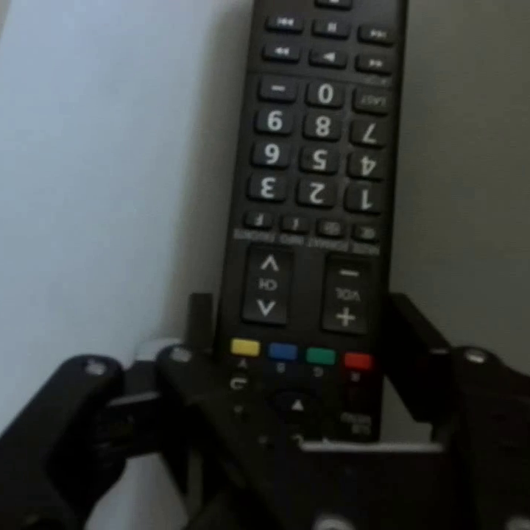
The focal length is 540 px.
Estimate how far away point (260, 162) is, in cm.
15.9
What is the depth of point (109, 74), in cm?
19.2
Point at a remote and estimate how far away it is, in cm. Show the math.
Location: (305, 274)
Opposite edges: (230, 211), (392, 222)
Size in the image = √((392 - 230)² + (222 - 211)²) = 162 px
True size ≈ 4.7 cm
Distance from the camera = focal length · true size / size in the image = 540 · 4.7 / 162 = 15.7 cm
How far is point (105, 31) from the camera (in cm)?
19.3
